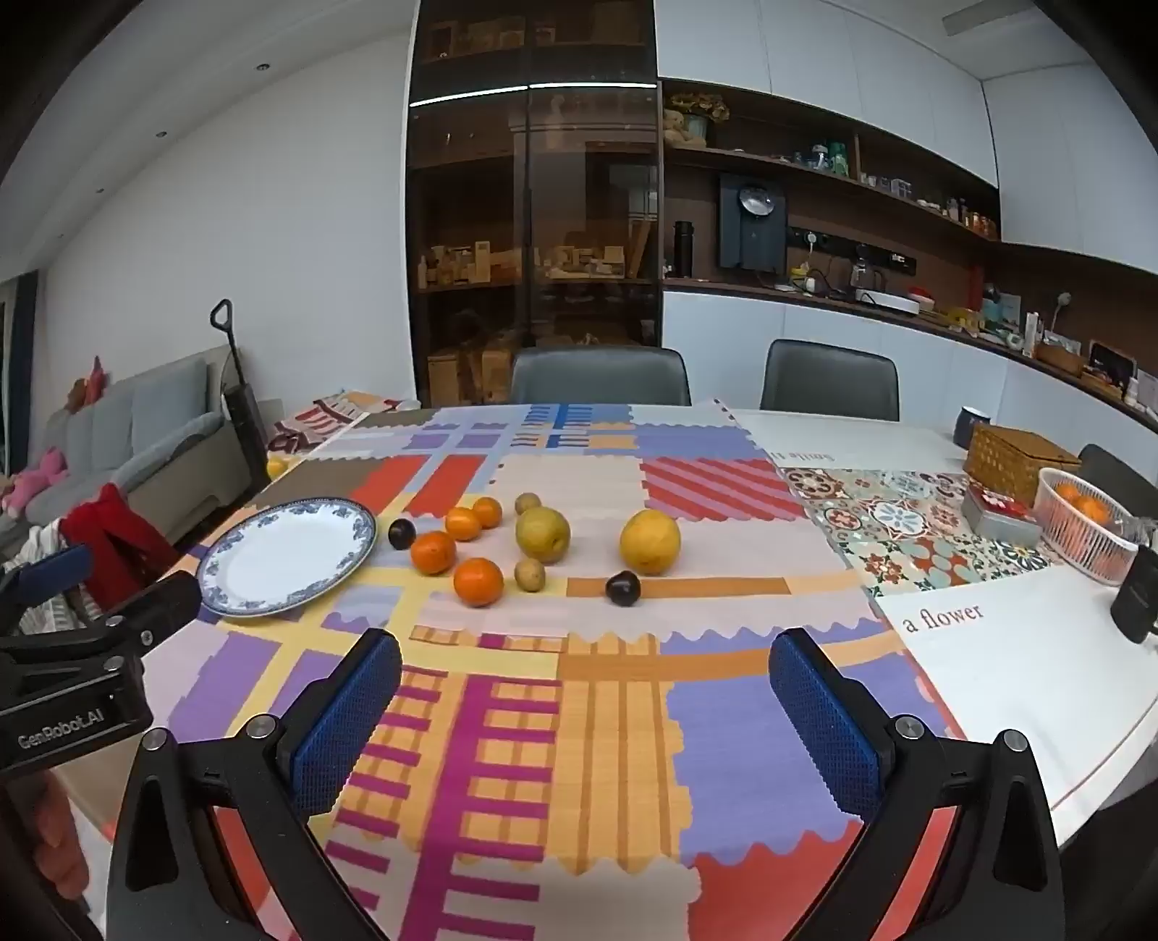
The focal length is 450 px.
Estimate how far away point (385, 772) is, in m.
0.210
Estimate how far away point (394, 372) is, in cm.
177.6
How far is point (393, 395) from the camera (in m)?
1.818
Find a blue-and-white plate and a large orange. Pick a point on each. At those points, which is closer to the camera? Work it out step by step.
Blue-and-white plate: pixel (283, 556), depth ≈ 39.4 cm
Large orange: pixel (476, 576), depth ≈ 34.3 cm
Depths: 34.3 < 39.4
Answer: large orange
